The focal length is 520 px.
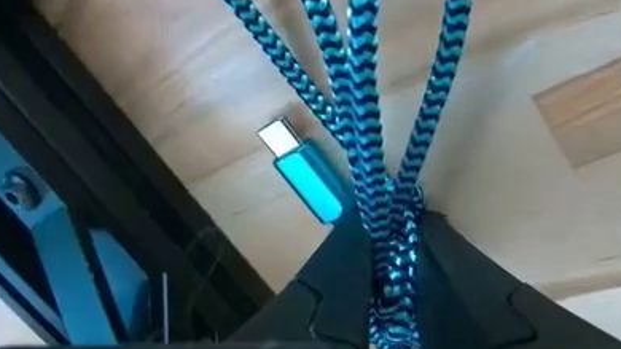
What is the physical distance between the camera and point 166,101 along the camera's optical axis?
0.368ft

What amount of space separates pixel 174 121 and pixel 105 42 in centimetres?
2.1

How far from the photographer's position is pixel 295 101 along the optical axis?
0.100 m

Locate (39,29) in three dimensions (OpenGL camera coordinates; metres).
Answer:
(-0.053, 0.028, -0.102)

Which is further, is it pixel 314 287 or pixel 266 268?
pixel 266 268

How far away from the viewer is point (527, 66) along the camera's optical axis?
3.20 inches

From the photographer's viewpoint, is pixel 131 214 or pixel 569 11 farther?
pixel 131 214

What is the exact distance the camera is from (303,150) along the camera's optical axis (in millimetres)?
99

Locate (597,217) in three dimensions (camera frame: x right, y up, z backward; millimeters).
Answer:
(53, -8, -93)

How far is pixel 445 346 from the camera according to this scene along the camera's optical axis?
71 millimetres

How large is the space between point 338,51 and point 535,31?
31mm

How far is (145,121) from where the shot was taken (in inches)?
4.62

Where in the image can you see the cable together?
(387,230)

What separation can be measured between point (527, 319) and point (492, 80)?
0.134ft

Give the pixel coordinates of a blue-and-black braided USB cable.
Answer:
[376,51]

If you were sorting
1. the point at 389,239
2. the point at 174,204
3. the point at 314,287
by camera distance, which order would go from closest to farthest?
1. the point at 314,287
2. the point at 389,239
3. the point at 174,204

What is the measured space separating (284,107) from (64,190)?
44 millimetres

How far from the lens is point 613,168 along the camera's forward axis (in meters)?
0.086

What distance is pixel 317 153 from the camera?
10.1cm
